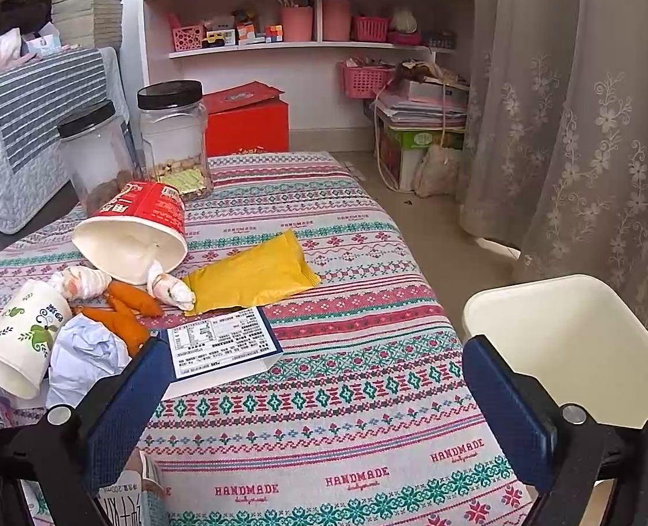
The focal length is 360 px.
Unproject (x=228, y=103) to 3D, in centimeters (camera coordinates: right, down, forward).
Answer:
(-27.3, -45.1, 92.2)

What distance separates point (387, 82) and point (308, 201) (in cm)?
81.7

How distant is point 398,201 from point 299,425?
35.80 inches

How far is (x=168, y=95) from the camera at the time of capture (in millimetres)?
384

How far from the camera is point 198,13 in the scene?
3.001 ft

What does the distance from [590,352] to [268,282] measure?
0.408m

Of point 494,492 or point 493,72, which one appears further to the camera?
point 493,72

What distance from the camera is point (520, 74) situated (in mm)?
593

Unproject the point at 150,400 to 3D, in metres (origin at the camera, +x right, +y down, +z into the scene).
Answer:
(-0.051, 0.041, 0.091)

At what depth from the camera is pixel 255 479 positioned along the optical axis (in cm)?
20.0

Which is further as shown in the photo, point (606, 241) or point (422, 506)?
point (606, 241)

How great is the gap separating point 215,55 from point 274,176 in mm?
858

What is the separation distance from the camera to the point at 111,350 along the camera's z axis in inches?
7.79

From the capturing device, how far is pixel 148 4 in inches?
26.13

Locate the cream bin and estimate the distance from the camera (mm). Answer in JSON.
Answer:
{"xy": [522, 290], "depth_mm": 345}

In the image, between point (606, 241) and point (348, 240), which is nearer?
point (348, 240)

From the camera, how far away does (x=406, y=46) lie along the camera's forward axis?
0.984 m

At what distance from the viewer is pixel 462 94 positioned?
914 mm
